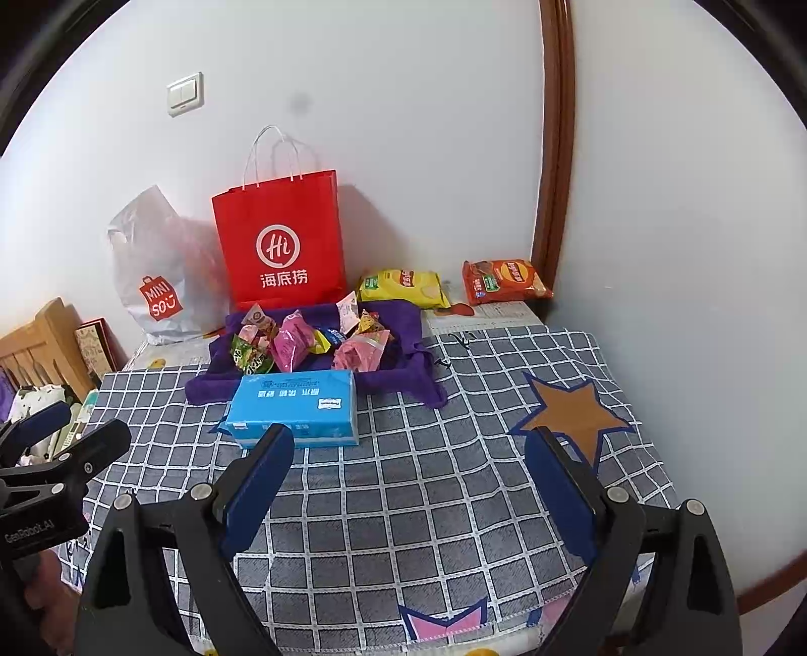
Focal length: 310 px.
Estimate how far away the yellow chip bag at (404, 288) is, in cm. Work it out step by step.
True size: about 16.5 cm
Opposite edges: (360, 285), (442, 291)
Size in pixels = sqrt((442 - 360)^2 + (291 - 285)^2) = 82 px
Distance = focal length * true size / size in pixels = 310 * 16.5 / 82 = 62.4 cm
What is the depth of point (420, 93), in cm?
47.8
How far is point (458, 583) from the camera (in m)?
0.223
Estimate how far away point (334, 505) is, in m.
0.287
